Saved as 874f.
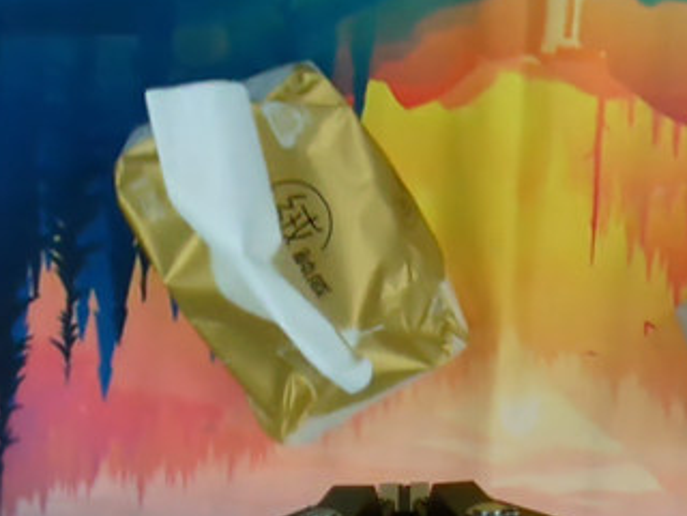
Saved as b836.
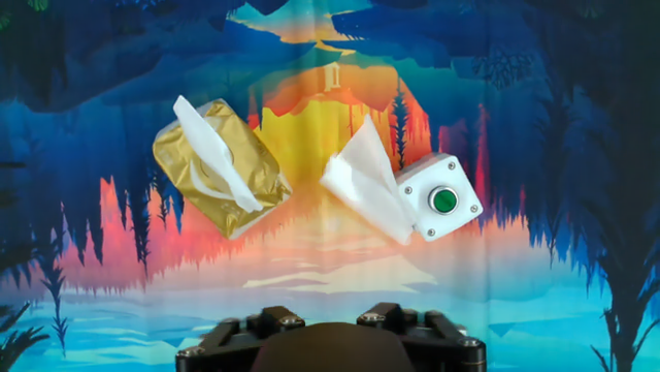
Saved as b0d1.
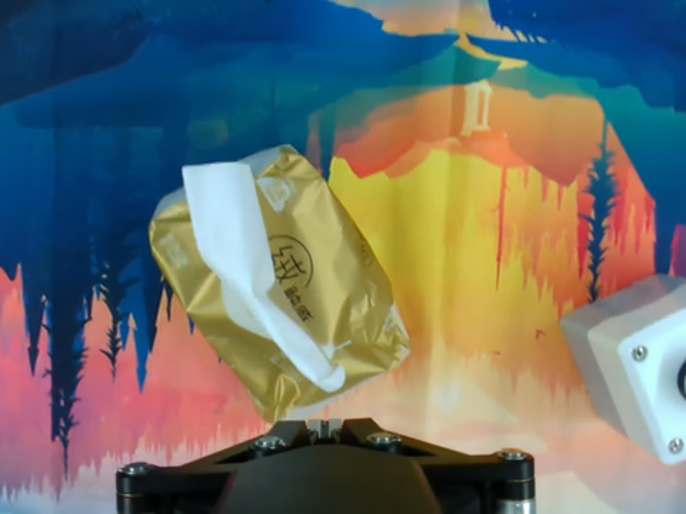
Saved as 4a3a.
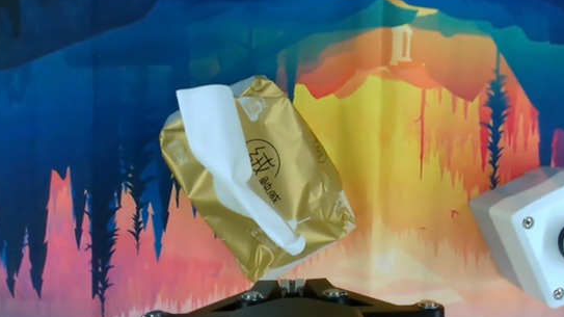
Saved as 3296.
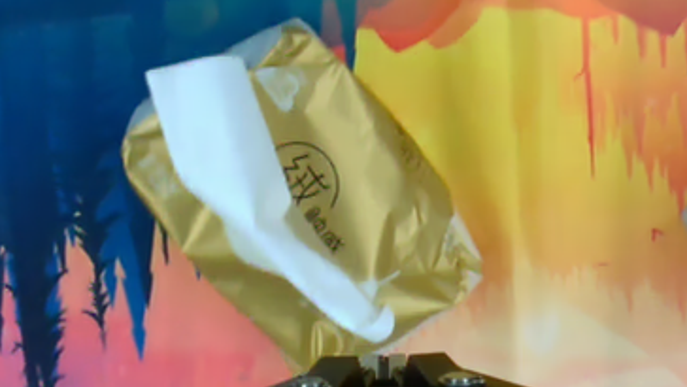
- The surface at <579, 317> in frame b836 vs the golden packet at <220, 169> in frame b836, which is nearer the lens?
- the golden packet at <220, 169> in frame b836
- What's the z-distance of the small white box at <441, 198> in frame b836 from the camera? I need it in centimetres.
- about 47.9 centimetres
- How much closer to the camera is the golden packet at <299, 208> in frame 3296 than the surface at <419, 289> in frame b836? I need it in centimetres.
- 25.7 centimetres
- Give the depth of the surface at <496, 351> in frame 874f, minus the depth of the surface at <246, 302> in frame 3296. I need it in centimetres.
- 6.5 centimetres
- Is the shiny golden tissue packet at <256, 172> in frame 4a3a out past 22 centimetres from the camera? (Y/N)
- Y
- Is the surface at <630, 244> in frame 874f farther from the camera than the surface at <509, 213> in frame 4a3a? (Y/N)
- Y
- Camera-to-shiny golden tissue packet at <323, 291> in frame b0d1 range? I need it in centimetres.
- about 31.9 centimetres
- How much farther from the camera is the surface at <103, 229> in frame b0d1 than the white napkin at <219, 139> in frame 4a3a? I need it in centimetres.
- 8.2 centimetres
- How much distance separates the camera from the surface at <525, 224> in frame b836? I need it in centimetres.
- about 57.7 centimetres
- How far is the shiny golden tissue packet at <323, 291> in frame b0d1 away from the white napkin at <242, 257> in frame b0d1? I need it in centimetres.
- about 5.2 centimetres
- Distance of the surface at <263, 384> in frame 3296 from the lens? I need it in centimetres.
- about 39.3 centimetres
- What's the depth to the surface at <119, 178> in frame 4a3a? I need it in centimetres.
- about 36.8 centimetres
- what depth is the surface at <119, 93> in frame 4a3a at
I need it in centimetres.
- about 36.5 centimetres
